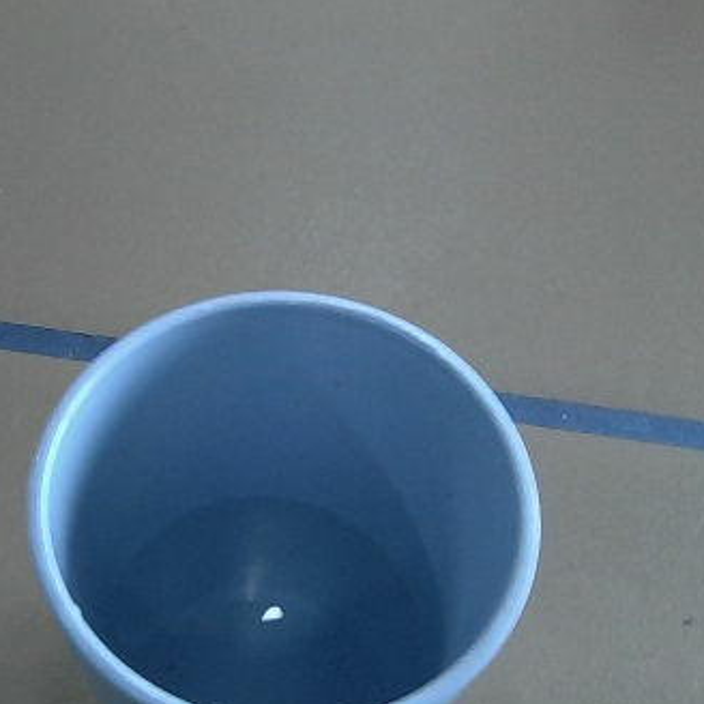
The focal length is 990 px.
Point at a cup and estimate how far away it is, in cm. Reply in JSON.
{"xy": [284, 496], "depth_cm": 21.9}
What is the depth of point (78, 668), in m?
0.246
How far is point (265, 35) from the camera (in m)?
0.378
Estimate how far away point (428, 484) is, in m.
0.186
